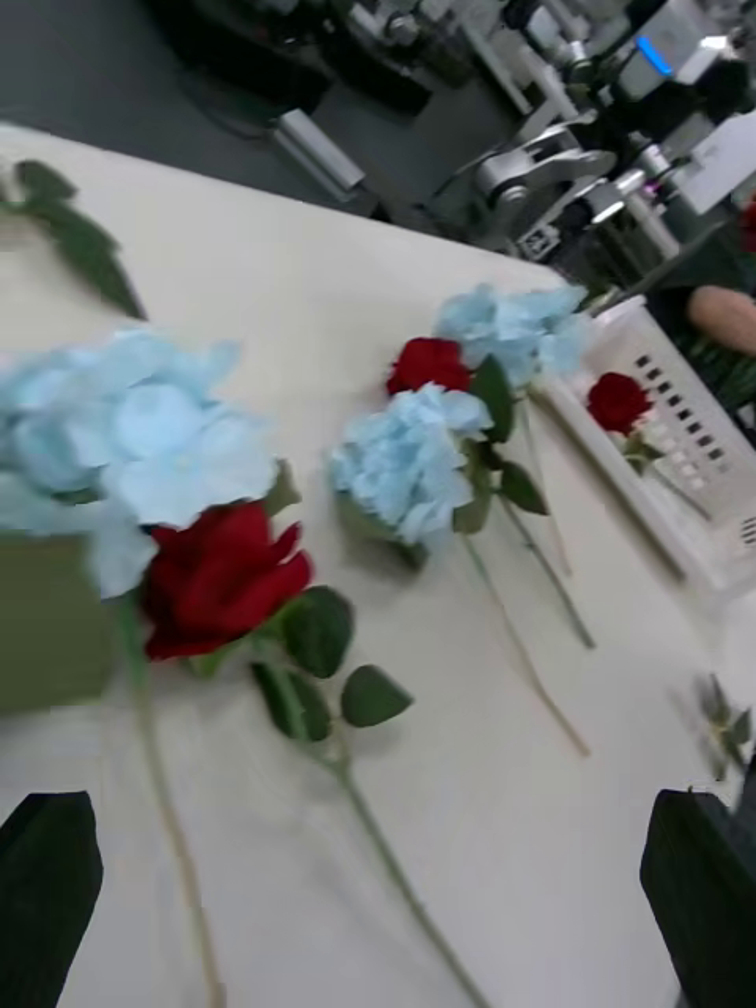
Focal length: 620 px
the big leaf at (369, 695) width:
2.8 centimeters
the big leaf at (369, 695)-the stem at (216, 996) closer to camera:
the stem
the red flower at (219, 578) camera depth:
27.6 centimeters
